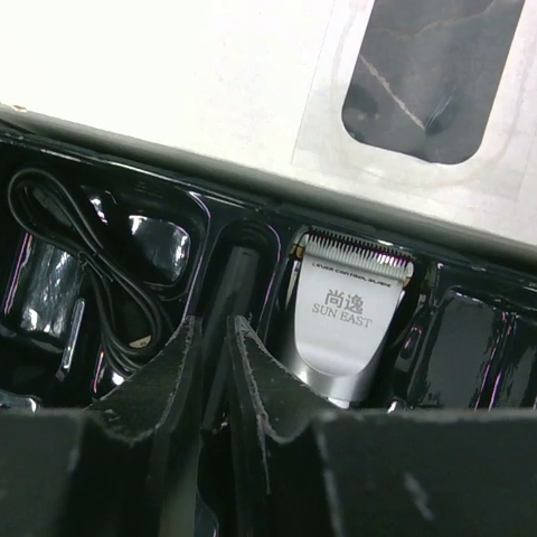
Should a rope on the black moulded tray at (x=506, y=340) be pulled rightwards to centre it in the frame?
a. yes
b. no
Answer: b.
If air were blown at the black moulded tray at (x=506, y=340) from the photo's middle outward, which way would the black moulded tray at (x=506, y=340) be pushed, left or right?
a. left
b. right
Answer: b.
